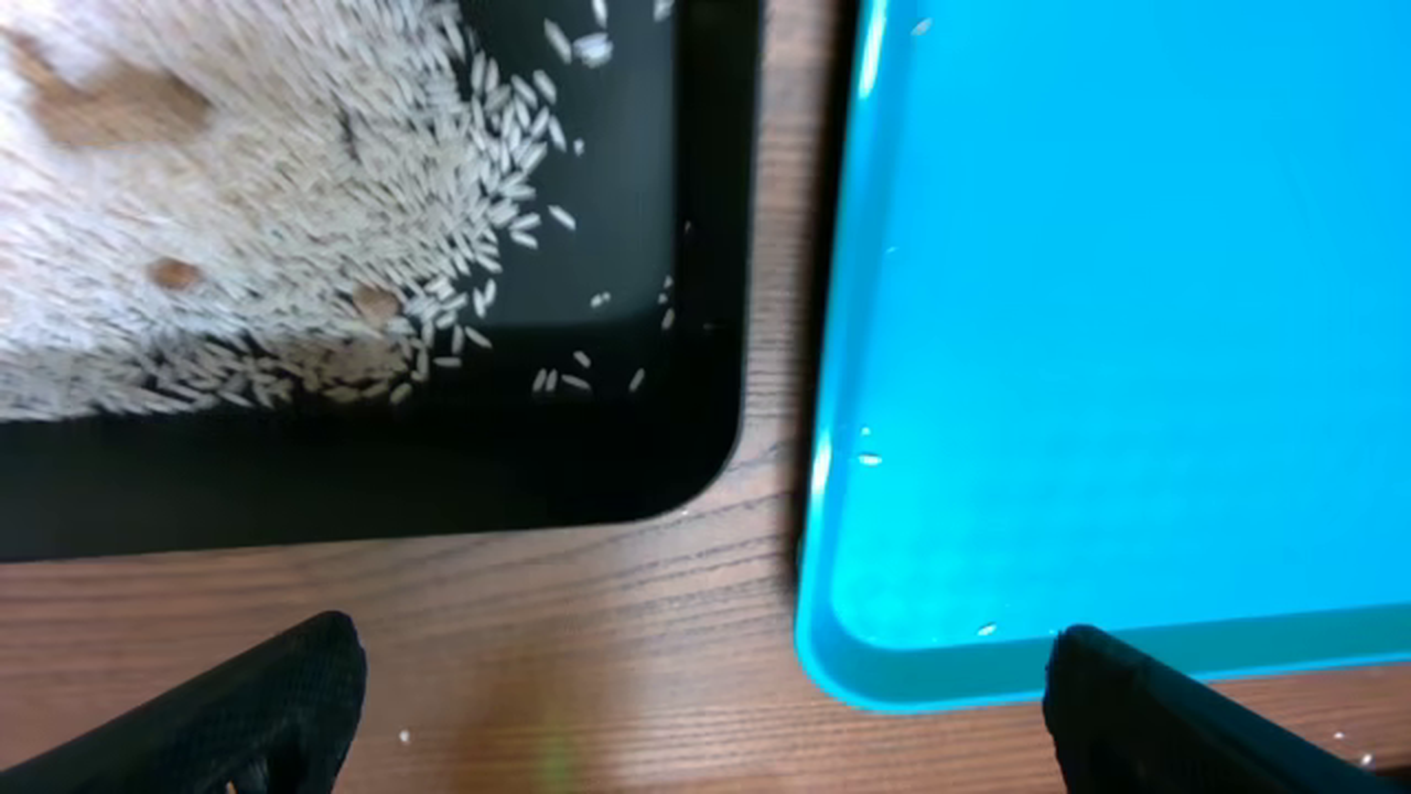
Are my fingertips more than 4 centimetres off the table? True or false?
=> True
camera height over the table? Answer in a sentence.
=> It's 15.8 centimetres up.
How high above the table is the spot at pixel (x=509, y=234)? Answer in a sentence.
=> Its height is 0.0 centimetres.
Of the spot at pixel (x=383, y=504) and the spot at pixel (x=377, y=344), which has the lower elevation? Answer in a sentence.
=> It's the spot at pixel (x=377, y=344).
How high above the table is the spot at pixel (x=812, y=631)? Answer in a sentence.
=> It's 1.6 centimetres up.
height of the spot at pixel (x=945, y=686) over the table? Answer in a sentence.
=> It's 1.6 centimetres up.
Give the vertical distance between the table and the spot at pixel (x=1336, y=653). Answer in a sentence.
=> Its height is 1.8 centimetres.
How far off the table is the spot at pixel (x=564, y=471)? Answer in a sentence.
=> It's 2.1 centimetres up.
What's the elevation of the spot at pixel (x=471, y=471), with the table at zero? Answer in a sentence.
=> Its height is 1.9 centimetres.
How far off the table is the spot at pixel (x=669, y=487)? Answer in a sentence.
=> Its height is 3.5 centimetres.
